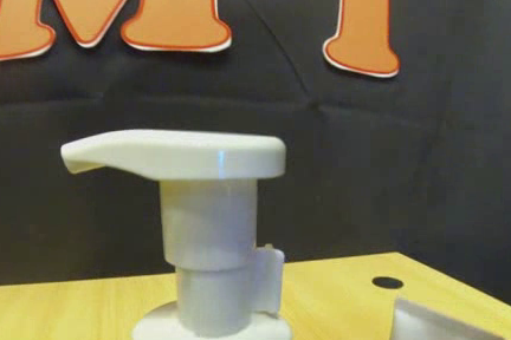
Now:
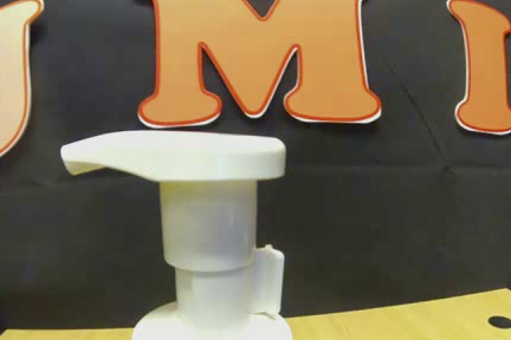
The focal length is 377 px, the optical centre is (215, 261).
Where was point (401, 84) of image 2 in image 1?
[258, 16]
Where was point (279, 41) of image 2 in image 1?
out of view
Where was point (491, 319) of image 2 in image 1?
[375, 279]
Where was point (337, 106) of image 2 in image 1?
[179, 35]
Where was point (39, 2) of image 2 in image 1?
out of view
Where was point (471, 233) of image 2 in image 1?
[345, 182]
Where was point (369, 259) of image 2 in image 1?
hidden
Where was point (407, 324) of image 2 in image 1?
hidden
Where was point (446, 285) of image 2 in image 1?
[318, 241]
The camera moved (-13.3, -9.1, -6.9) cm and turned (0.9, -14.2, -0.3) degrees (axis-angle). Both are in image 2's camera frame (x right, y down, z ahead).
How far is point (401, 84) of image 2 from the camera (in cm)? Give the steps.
In image 1: (258, 16)
Lens distortion: too large to triangulate
Estimated depth ≈ 53.1 cm
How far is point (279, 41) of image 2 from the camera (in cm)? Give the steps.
In image 1: out of view, so can't triangulate
Estimated depth ≈ 49.7 cm
